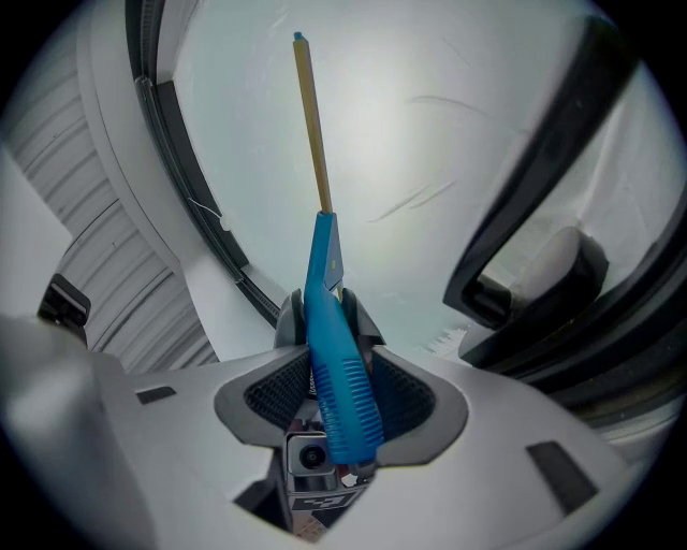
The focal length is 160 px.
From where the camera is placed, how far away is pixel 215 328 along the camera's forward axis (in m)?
0.577

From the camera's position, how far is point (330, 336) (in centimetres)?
9.1

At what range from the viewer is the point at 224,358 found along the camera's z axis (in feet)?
1.601

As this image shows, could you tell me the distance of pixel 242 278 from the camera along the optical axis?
638 millimetres

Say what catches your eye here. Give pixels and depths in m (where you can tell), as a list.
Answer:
- blade (312, 119)
- ribbed handle (341, 392): 0.071 m

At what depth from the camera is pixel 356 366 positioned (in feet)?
0.267

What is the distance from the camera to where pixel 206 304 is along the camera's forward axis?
66.3cm

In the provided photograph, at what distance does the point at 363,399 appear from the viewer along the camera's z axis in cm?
7.1

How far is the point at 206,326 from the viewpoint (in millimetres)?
586

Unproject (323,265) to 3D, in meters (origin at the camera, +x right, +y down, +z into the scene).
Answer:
(-0.013, -0.004, 0.114)
